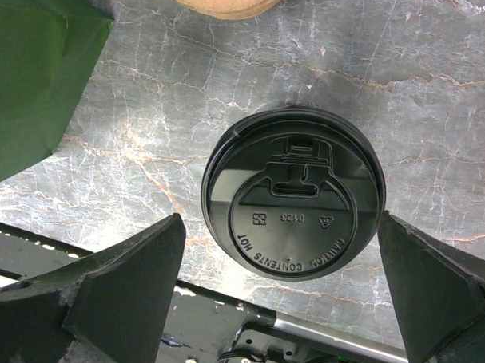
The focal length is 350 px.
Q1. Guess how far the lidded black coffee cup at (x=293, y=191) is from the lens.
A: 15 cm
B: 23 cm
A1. A

